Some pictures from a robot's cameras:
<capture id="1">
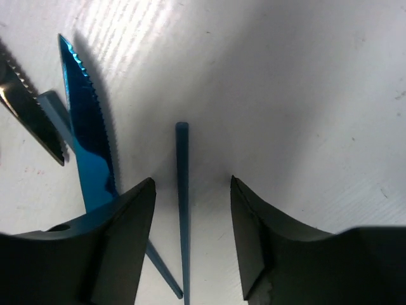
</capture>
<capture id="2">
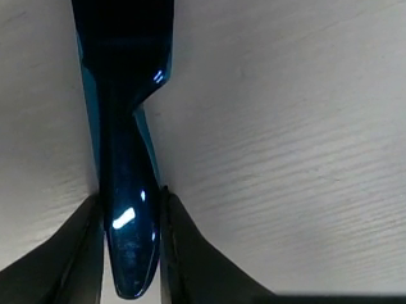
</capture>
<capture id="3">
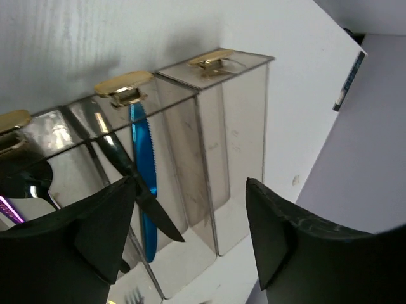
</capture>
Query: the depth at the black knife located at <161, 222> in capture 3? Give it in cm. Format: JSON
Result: {"answer_cm": 29.8}
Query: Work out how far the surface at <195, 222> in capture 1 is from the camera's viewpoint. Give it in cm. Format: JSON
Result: {"answer_cm": 16.7}
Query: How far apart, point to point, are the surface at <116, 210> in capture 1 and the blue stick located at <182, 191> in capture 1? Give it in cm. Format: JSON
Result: {"answer_cm": 6.4}
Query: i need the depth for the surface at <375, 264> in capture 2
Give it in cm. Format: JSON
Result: {"answer_cm": 17.2}
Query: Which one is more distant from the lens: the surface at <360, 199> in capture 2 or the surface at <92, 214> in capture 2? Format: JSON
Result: {"answer": "surface at <360, 199> in capture 2"}
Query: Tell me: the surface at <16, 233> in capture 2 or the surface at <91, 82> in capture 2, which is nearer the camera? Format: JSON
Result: {"answer": "surface at <91, 82> in capture 2"}
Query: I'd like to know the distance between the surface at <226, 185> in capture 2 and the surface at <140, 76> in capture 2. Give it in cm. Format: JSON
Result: {"answer_cm": 4.2}
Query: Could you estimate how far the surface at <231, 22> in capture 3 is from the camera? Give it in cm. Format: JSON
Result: {"answer_cm": 24.3}
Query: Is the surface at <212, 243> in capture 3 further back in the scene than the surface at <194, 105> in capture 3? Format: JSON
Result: {"answer": true}
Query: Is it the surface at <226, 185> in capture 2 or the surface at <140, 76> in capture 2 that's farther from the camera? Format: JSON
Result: {"answer": "surface at <226, 185> in capture 2"}
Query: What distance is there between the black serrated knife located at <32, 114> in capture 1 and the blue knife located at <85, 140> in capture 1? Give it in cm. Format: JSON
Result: {"answer_cm": 2.8}
